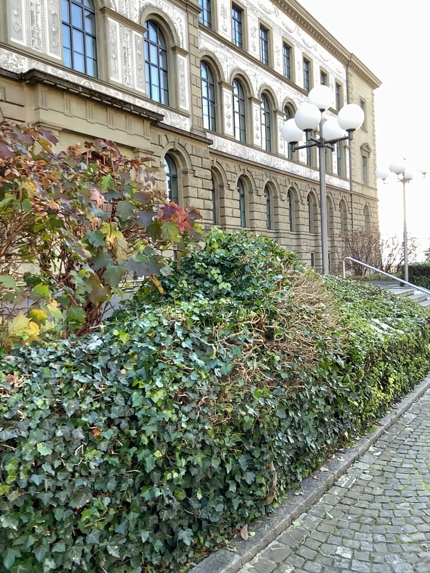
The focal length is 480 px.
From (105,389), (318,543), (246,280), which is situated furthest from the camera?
(246,280)

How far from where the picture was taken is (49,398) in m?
2.05

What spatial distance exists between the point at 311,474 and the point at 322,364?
0.86m

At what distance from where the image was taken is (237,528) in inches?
116

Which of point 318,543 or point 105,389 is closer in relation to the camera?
point 105,389

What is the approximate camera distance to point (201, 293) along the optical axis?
135 inches

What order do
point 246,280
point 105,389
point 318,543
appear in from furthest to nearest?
point 246,280 > point 318,543 > point 105,389

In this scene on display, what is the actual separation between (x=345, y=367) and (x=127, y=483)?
285 centimetres

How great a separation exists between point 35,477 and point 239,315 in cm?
165

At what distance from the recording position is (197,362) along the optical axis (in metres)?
2.75

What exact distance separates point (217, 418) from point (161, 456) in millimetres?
476

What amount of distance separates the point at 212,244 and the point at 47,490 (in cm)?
255

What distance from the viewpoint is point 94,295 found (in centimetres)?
290

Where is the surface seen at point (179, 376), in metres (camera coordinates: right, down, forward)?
(-0.19, 0.53, 2.62)

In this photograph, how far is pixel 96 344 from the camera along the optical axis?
251 cm

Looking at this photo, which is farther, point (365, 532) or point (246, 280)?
point (246, 280)

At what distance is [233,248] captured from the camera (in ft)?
13.2

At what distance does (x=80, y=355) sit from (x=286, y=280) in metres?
2.13

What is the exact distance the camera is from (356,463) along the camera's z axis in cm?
397

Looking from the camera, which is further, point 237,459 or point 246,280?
point 246,280

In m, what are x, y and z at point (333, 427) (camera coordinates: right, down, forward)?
(1.03, 1.27, 4.10)

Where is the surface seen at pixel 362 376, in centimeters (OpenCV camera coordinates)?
(151, 97, 482)

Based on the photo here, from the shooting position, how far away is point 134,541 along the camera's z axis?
2260 millimetres
